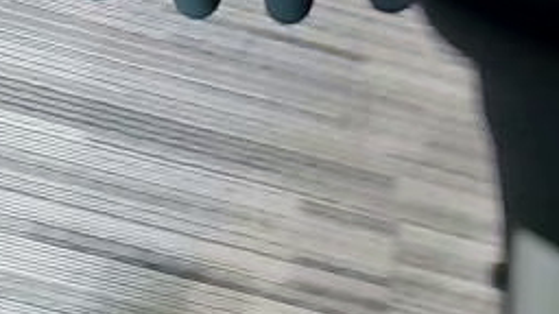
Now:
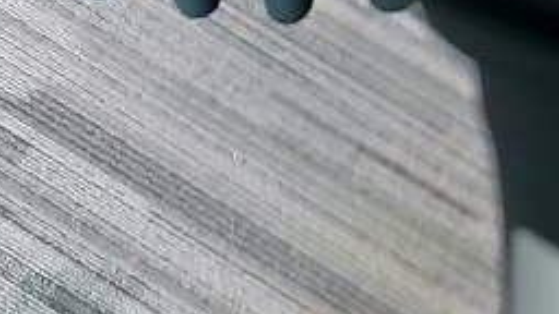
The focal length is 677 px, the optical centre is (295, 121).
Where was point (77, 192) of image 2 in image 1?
[23, 142]
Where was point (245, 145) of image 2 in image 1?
[151, 64]
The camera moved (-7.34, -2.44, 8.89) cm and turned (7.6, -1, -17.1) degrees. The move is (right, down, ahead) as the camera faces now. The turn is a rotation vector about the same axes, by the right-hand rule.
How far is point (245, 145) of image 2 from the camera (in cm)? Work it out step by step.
In image 1: (151, 64)
Lens distortion: small
Corrected for the turn = (151, 64) rotated by (-7.6, 1, 17.1) degrees = (174, 115)
Parallax in x = 174 − 245 = -71 px
Pixels from centre = 174 − 295 = -121 px
Depth = (focal length × move right − pixels from centre × move ahead) ÷ parallax = (677 × (-7.34) − (-121) × 8.89) ÷ (-71) = (-4969.18 − (-1075.69)) ÷ (-71) = -3893.49 ÷ (-71) = 54.8 cm
